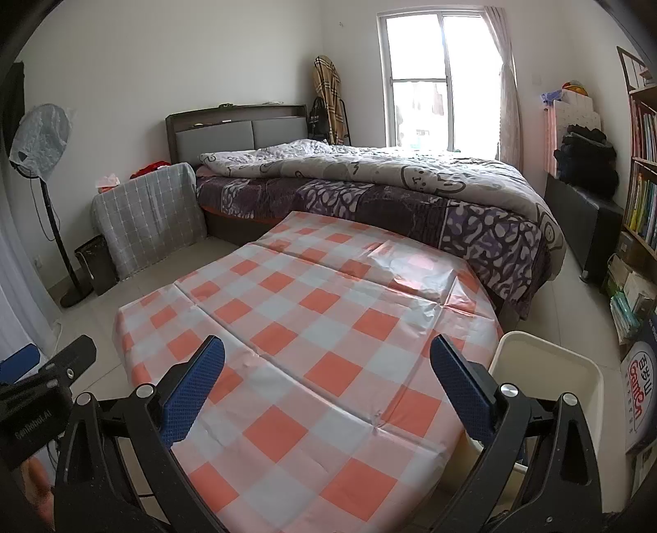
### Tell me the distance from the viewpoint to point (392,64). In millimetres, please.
2063 millimetres

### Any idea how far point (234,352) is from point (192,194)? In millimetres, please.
1338 millimetres

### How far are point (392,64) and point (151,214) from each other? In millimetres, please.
2745 millimetres

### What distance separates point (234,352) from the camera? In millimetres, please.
342 millimetres

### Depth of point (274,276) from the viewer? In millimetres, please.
521 millimetres

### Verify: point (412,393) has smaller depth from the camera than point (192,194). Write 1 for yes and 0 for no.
1

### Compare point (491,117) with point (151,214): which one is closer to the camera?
point (151,214)

